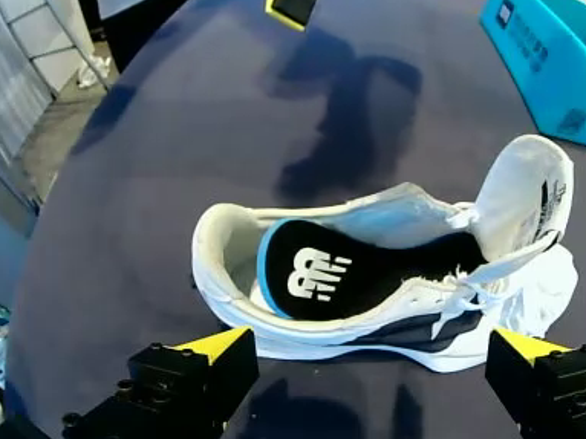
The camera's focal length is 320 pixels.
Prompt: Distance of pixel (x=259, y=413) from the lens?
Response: about 8.3 inches

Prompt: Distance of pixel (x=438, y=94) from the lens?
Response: about 14.5 inches

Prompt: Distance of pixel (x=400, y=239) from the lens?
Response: about 7.6 inches

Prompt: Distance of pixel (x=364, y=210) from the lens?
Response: about 7.1 inches

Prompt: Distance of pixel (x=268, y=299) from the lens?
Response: about 6.0 inches

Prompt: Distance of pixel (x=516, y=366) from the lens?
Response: about 2.7 inches

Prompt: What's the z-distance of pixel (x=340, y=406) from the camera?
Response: about 8.2 inches

